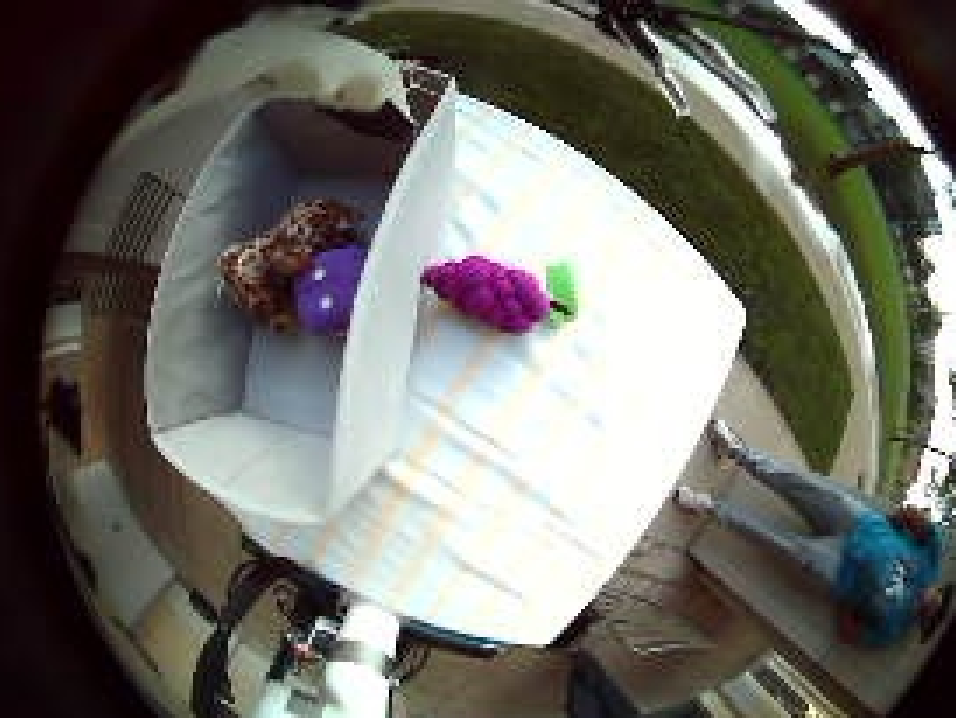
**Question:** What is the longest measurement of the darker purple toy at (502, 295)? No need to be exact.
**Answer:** Approx. 11 cm

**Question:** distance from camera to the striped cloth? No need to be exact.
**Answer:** Approx. 32 cm

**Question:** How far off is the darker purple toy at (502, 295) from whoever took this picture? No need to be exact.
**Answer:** Approx. 24 cm

